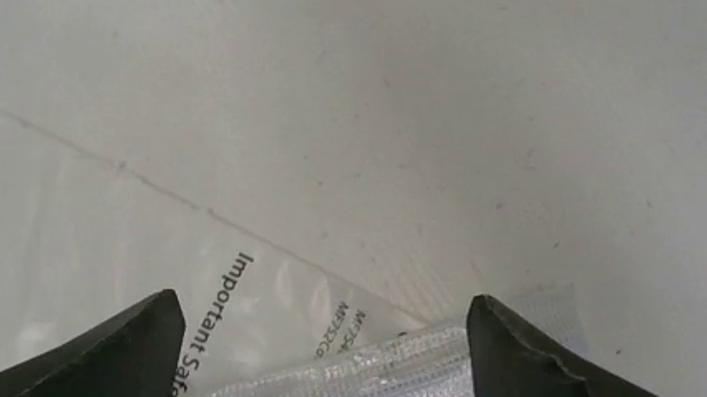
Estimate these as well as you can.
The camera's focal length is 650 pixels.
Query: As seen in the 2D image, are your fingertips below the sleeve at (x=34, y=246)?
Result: yes
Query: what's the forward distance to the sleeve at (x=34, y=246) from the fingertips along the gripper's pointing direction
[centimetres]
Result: 9.5
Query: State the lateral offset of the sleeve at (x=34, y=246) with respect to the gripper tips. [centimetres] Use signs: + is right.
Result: -13.4
